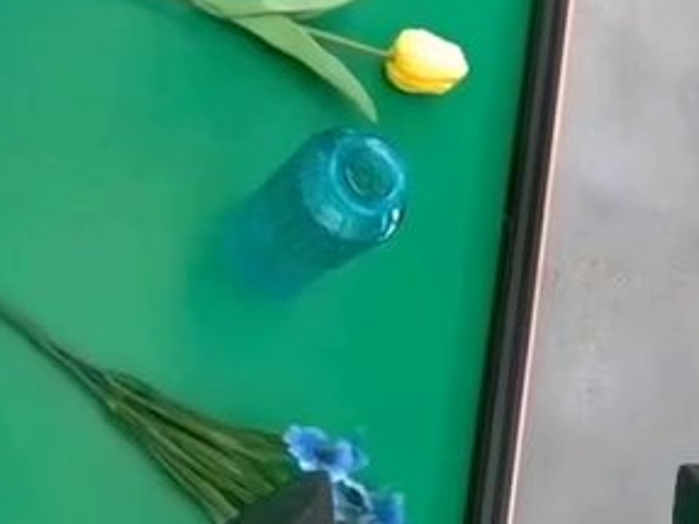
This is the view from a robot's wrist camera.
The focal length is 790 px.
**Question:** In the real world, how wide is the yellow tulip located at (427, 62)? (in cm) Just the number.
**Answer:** 4.5

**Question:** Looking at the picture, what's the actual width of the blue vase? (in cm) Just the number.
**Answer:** 5.3

